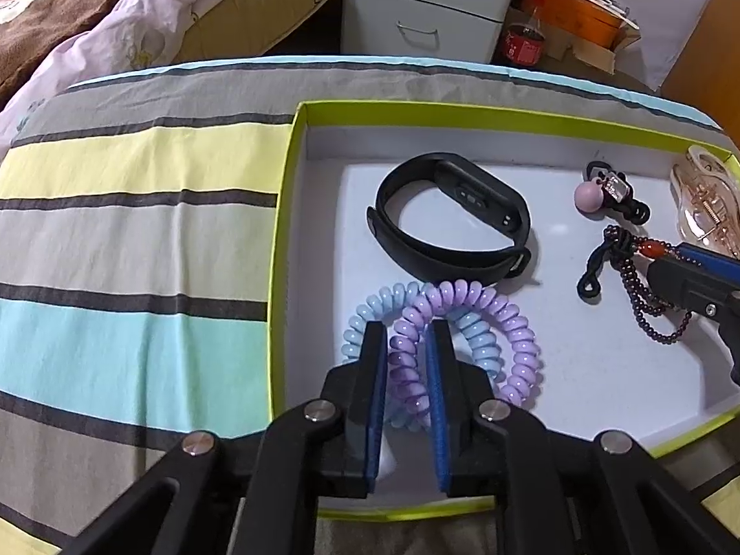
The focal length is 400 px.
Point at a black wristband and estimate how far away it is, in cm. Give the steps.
Position in the image: (458, 178)
Opposite edges: (383, 180), (523, 270)
Apparent size = √((523 - 383)² + (270 - 180)²) = 166 px
Real size ≈ 6.7 cm
Distance = focal length × real size / apparent size = 400 × 6.7 / 166 = 16.1 cm
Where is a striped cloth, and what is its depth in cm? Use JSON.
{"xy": [106, 326], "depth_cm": 12.2}
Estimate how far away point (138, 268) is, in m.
0.14
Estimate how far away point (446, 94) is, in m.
0.23
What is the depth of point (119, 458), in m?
0.10
